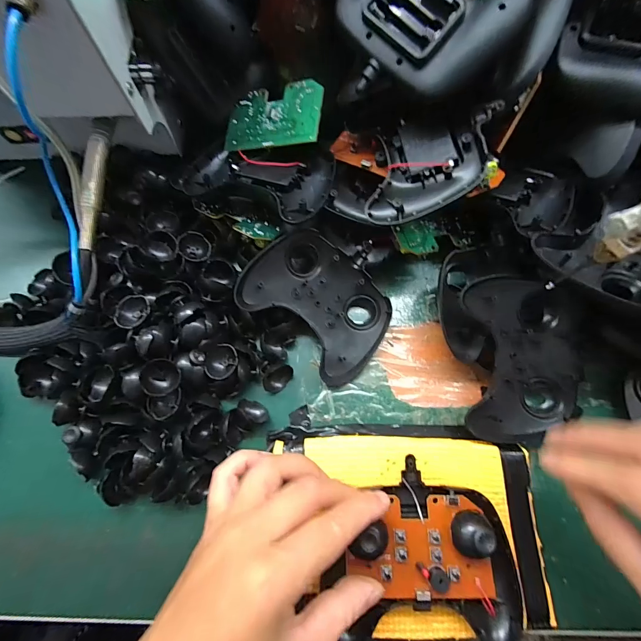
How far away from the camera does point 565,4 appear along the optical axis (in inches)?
8.16

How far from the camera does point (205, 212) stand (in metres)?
0.297

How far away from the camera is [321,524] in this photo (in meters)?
0.166

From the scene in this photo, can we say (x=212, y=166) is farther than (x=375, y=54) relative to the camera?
Yes

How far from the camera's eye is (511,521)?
0.790 ft

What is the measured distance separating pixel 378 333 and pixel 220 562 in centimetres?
19.1

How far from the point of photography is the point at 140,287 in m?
0.286

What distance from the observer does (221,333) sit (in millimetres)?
271

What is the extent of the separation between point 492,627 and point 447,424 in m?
0.122

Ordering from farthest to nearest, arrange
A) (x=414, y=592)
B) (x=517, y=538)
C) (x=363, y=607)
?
(x=517, y=538) > (x=414, y=592) > (x=363, y=607)

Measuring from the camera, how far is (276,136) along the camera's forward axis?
27.9 cm

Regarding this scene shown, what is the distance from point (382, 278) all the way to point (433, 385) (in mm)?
106

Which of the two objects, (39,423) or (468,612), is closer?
(468,612)

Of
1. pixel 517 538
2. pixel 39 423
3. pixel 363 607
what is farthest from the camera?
pixel 39 423

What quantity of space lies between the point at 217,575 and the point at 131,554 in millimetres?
141

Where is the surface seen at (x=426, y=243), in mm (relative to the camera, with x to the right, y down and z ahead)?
(91, -66, 282)

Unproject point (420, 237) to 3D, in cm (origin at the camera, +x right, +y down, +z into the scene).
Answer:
(8.6, -7.1, 28.2)

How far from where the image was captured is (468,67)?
0.218m

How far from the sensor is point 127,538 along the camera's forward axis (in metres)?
0.250

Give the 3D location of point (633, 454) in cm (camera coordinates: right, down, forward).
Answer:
(15.8, 6.7, 16.8)

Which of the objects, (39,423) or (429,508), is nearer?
(429,508)

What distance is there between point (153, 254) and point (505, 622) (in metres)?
0.350

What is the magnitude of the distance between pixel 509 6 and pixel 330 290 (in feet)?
0.727
